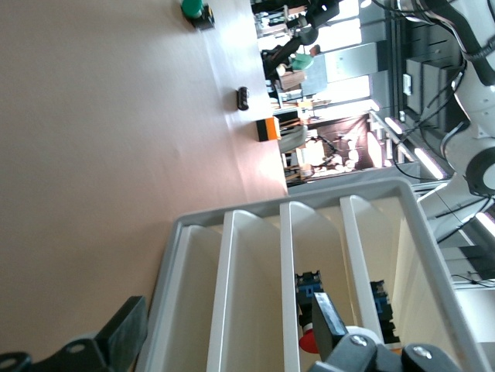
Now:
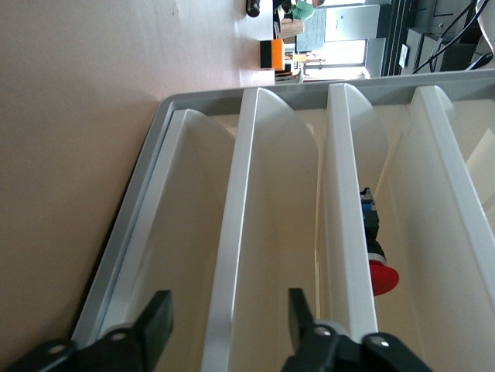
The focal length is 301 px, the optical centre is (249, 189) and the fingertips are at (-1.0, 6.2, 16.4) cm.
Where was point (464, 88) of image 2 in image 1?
[375, 193]
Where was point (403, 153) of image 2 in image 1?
[343, 240]
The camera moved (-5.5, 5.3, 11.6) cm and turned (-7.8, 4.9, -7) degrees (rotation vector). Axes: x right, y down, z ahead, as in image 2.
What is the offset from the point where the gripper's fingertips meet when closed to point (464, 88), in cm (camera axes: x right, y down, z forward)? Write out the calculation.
Match in image 1: (375, 193)
Lens distortion: small
Without the rotation = (375, 193) rotated by (7.8, -4.9, 7) degrees = (347, 166)
Parallax in x = 347 − 464 = -117 px
Pixels from centre = 347 − 249 = 98 px
Depth = (focal length × move right − pixels from centre × move ahead) / parallax = (301 × (-5.5) − 98 × 11.6) / (-117) = (-1655.5 − 1136.8) / (-117) = -2792.3 / (-117) = 23.9 cm
Right of the camera ≈ 17.3 cm
Down from the camera ≈ -8.1 cm
Offset = (right, down, depth) − fingertips = (17.3, -8.1, 23.9) − (-1.0, 6.2, 16.4) = (18.3, -14.3, 7.5) cm
Is that point where the fingertips would close? no
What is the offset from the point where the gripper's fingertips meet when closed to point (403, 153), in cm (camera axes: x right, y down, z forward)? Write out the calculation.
Match in image 1: (343, 240)
Lens distortion: small
Without the rotation = (343, 240) rotated by (7.8, -4.9, 7) degrees = (310, 207)
Parallax in x = 310 − 403 = -93 px
Pixels from centre = 310 − 249 = 61 px
Depth = (focal length × move right − pixels from centre × move ahead) / parallax = (301 × (-5.5) − 61 × 11.6) / (-93) = (-1655.5 − 707.6) / (-93) = -2363.1 / (-93) = 25.4 cm
Right of the camera = (x − centre x) × depth / focal length = (403 − 249) × 25.4 / 301 = 13.0 cm
Down from the camera = (y − centre y) × depth / focal length = (153 − 189) × 25.4 / 301 = -3.0 cm
Offset = (right, down, depth) − fingertips = (13.0, -3.0, 25.4) − (-1.0, 6.2, 16.4) = (14.0, -9.2, 9.0) cm
Is that point where the fingertips would close? no
